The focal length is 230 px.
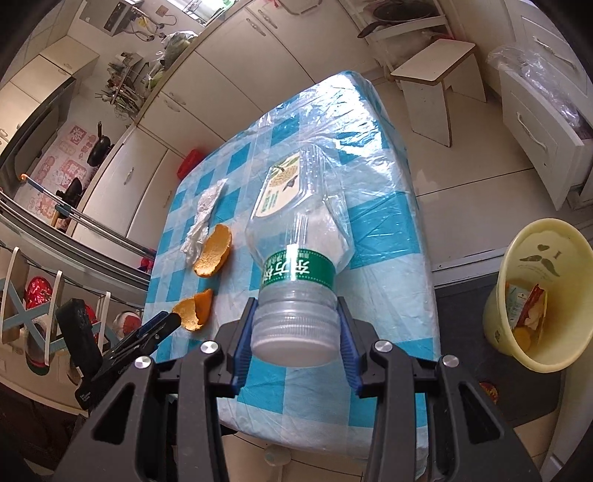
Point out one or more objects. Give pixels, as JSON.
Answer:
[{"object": "clear plastic bottle", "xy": [296, 230]}]

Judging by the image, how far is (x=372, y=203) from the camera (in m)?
0.179

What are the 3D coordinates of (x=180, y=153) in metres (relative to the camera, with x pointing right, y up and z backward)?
(-0.886, 0.727, -1.472)

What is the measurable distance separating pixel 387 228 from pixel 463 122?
79.1cm

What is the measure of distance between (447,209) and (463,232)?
0.083 meters

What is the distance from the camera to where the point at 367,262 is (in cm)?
16.2

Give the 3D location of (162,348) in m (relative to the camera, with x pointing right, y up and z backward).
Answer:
(-0.216, -0.162, -0.297)

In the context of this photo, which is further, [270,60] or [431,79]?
[270,60]

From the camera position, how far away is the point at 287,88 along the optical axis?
40.92 inches

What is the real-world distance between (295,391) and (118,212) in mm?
1448

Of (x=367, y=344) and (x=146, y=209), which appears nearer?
(x=367, y=344)

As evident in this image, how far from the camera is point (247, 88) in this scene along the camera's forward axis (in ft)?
3.422

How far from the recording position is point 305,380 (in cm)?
14.8

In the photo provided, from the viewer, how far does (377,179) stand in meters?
0.186

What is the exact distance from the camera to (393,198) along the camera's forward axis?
168 mm

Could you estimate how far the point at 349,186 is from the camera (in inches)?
8.01

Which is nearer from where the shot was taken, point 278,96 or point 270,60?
point 270,60

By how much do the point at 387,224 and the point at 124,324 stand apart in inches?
29.14
